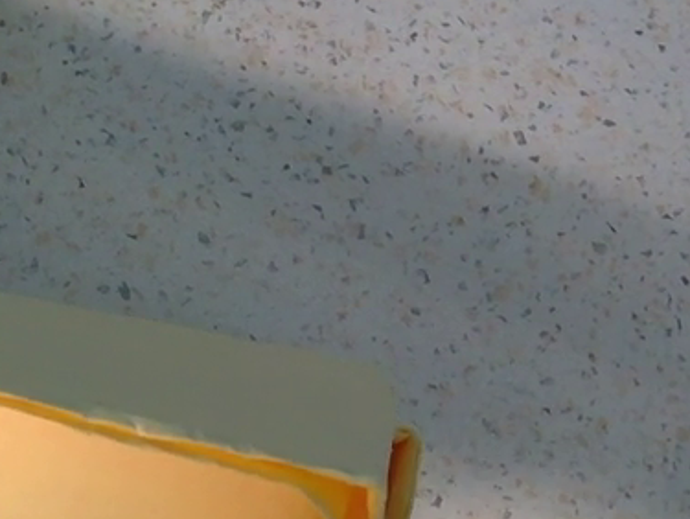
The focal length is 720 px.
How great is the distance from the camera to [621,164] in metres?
0.22

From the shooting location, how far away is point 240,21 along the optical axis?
0.22 meters

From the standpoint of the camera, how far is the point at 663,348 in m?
0.21

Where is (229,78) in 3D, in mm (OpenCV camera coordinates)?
(-34, -53, 219)

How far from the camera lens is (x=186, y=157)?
213mm

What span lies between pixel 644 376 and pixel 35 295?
0.17 m

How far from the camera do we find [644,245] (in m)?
0.21

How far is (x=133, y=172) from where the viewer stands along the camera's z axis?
8.30 inches

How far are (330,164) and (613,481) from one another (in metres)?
0.12

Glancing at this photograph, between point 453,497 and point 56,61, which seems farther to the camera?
point 56,61

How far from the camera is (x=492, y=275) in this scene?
0.21m

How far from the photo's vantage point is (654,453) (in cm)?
19.9

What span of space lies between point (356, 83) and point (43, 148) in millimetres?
93

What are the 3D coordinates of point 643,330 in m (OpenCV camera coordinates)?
(0.087, 0.021, 0.208)

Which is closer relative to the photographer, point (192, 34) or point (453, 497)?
point (453, 497)

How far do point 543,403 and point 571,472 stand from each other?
2.0cm

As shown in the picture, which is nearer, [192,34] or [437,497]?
[437,497]

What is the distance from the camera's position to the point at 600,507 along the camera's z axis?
0.640 ft

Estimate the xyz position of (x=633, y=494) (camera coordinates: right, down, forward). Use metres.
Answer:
(0.082, 0.066, 0.196)

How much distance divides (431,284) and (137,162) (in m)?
0.09

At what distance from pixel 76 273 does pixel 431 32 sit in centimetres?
12.7
